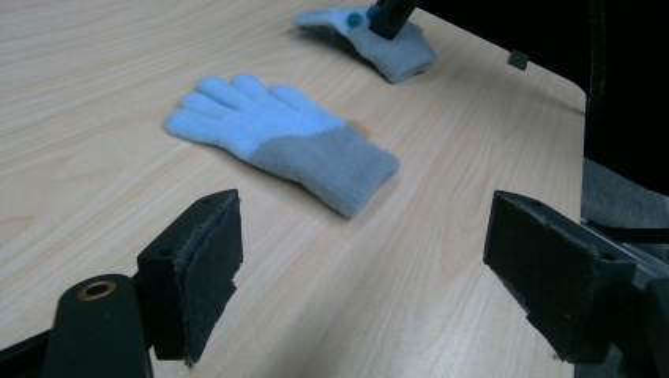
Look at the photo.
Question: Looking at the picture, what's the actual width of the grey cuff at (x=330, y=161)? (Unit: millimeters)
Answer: 59 millimeters

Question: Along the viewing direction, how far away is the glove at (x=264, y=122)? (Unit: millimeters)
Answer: 205 millimeters

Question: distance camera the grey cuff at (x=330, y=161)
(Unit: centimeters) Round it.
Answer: 19 centimeters

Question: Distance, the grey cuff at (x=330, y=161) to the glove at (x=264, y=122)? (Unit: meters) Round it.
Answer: 0.05 meters

